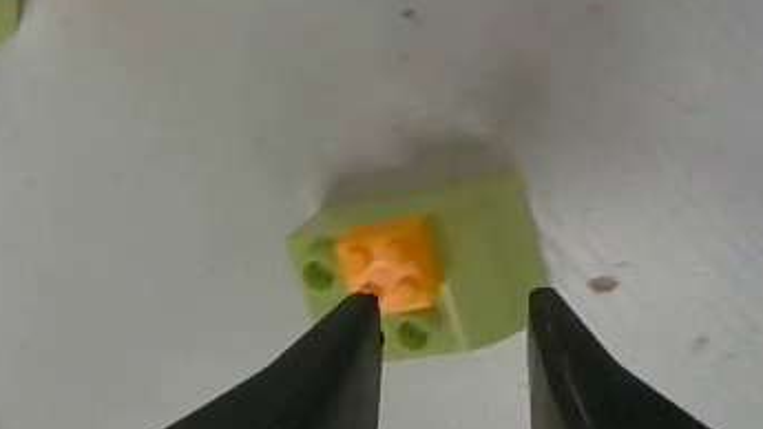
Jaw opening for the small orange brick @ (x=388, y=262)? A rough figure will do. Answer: Roughly 2 cm.
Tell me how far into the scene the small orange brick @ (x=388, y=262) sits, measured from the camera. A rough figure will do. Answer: I'd say 17 cm.
